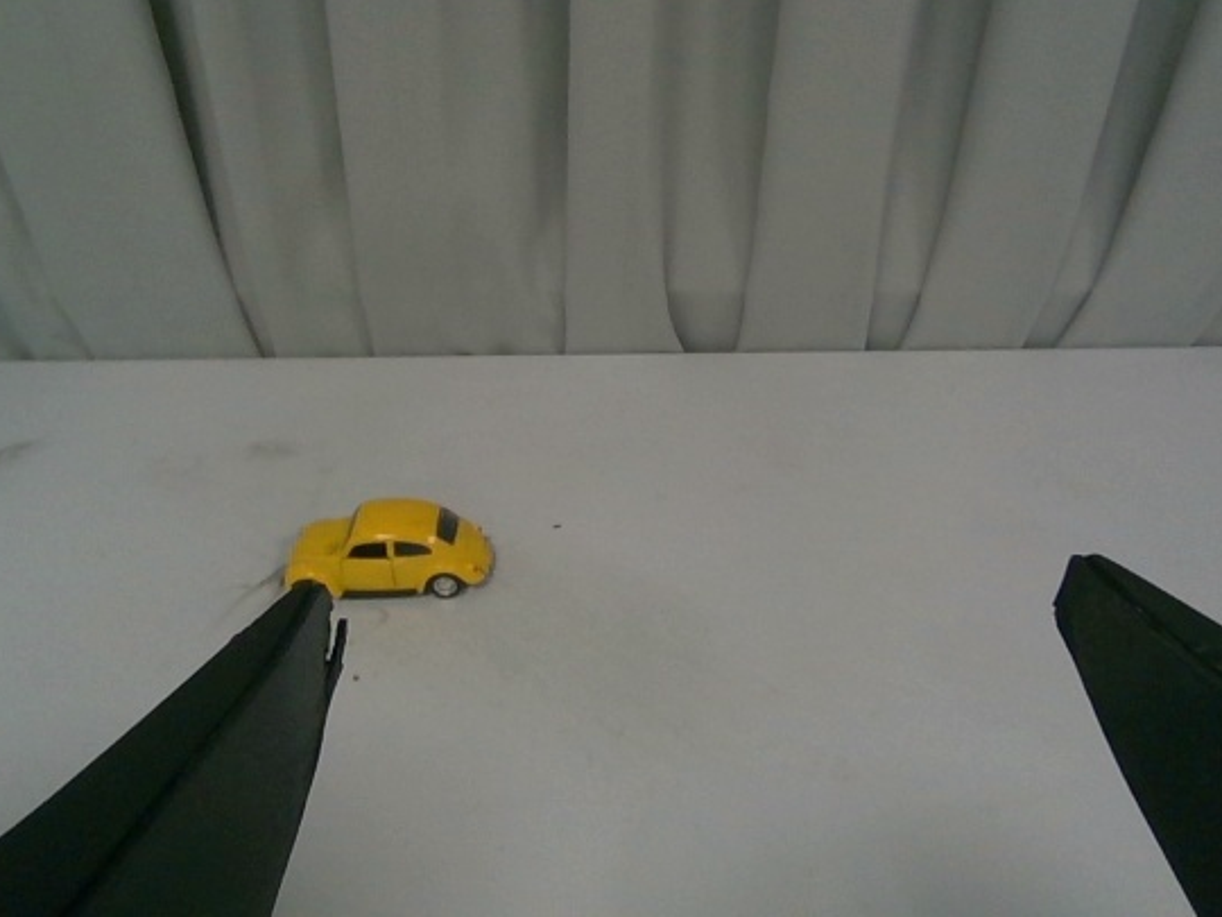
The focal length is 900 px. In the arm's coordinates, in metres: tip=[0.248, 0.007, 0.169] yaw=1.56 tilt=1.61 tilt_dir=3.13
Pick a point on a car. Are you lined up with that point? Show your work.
Car: pixel (390, 549)
Going straight down, the gripper lands: below the picture
Offset right in the picture ≈ -0.100 m
Offset up in the picture ≈ 0.244 m
Picture right, in the arm's axes = (cos(yaw), sin(yaw)) = (cos(1.56), sin(1.56)) = (0.011, 1.000)
Picture up, in the arm's axes = (-sin(yaw), cos(yaw)) = (-1.000, 0.011)
Move = offset right · picture right + offset up · picture up = -0.100 · (0.011, 1.000) + 0.244 · (-1.000, 0.011) = (-0.245, -0.097) m
Goal = tip + move = (0.248, 0.007) + (-0.245, -0.097) = (0.003, -0.090) m
Distance to move = √((-0.245)² + (-0.097)²) = 0.264 m
Lined up (within 0.02 m)? 0.264 ≥ 0.02, so no
